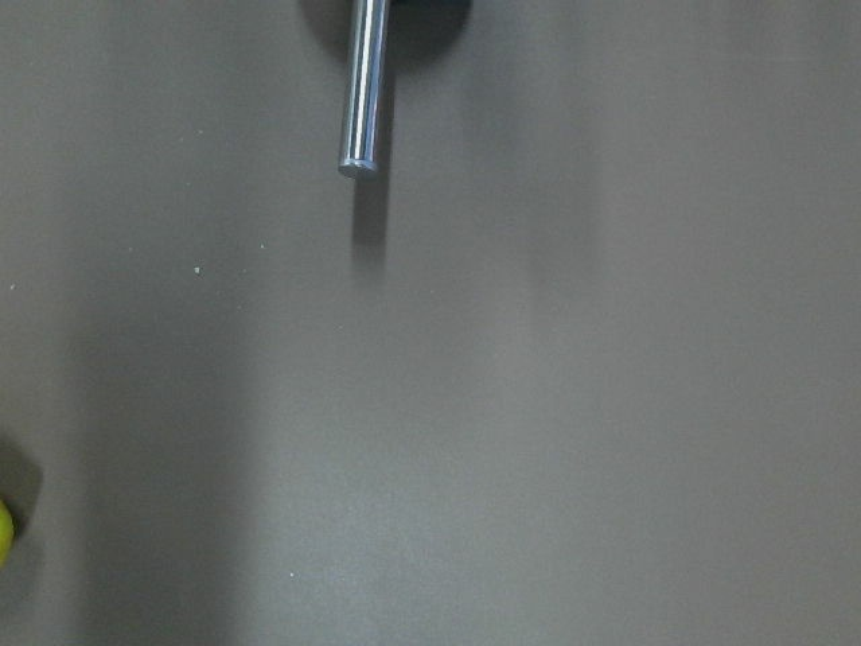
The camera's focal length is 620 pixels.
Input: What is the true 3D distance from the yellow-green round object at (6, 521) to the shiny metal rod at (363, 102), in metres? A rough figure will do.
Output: 0.27 metres
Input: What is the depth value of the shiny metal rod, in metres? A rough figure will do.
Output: 0.29 metres
